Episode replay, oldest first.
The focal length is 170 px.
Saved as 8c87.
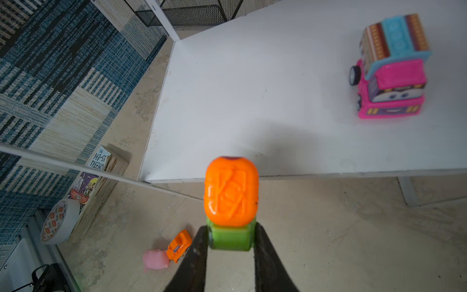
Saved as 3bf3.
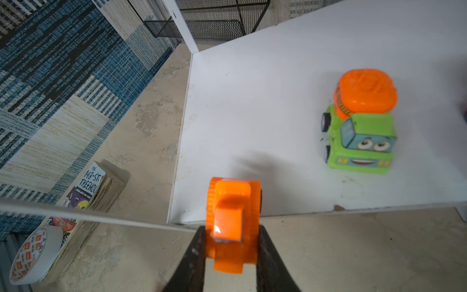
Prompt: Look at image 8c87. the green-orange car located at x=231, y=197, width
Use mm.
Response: 24

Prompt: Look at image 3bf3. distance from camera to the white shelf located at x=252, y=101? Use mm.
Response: 153

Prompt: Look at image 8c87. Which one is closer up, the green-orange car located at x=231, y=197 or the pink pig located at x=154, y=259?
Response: green-orange car

